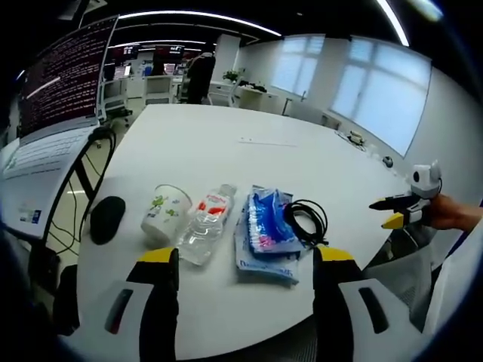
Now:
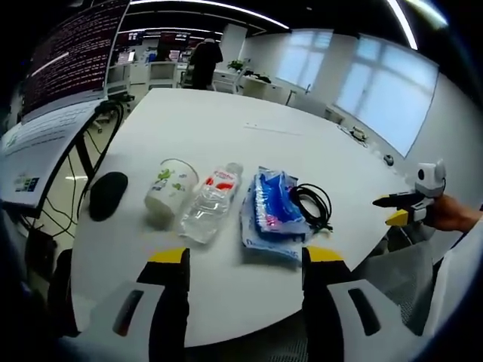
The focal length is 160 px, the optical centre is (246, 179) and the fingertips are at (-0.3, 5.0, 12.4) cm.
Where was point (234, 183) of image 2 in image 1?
[226, 206]
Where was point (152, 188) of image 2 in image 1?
[147, 214]
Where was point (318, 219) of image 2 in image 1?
[312, 235]
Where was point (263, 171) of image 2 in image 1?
[256, 190]
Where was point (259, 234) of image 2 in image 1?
[253, 255]
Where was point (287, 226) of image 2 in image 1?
[280, 246]
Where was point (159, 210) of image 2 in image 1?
[155, 235]
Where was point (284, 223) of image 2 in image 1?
[277, 243]
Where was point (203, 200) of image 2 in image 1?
[196, 225]
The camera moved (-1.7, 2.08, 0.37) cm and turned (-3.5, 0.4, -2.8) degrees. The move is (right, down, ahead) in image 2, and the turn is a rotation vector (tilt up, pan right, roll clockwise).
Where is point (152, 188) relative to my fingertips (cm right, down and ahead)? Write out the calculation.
Match in image 1: (147, 214)
Lens distortion: too large to triangulate
Depth: about 19.8 cm
Right of the camera: about -13.3 cm
Down from the camera: about 1.2 cm
From the fingertips = (right, down, depth) - fingertips = (-13.3, 1.2, 19.8) - (-0.3, 5.0, 12.4) = (-13.0, -3.8, 7.4) cm
Is that point where the fingertips would close? no
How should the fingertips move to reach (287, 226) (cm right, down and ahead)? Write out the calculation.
Match in image 1: (280, 246)
Lens distortion: small
Without the rotation = (280, 246) rotated by (3.5, -0.4, 2.8) degrees = (275, 236)
Shift in x = 275 - 287 = -12 px
Pixels from centre = 275 - 246 = 29 px
Depth = (focal length * move right - pixels from centre * move ahead) / shift = (160 * (-1.7) - 29 * 0.37) / (-12) = (-272 - 10.73) / (-12) = -282.73 / (-12) = 23.6 cm
Right of the camera: about 6.4 cm
Down from the camera: about 7.3 cm
From the fingertips = (right, down, depth) - fingertips = (6.4, 7.3, 23.6) - (-0.3, 5.0, 12.4) = (6.7, 2.3, 11.2) cm
Is that point where the fingertips would close? no
